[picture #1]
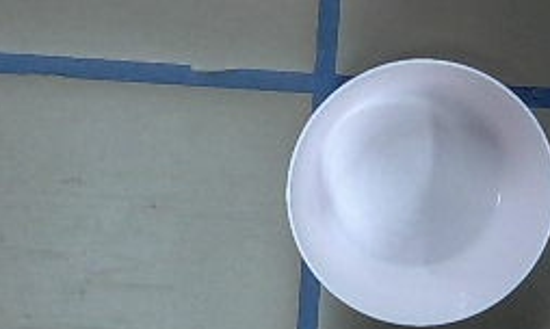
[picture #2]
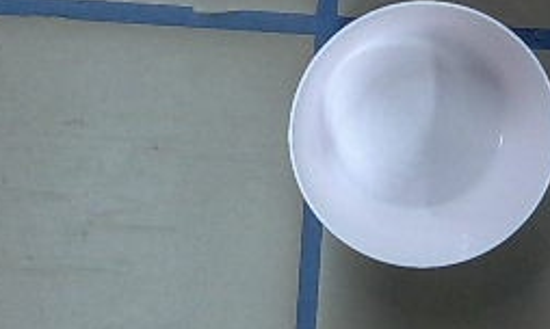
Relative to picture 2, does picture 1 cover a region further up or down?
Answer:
Up
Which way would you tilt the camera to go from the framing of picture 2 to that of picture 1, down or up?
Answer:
Up
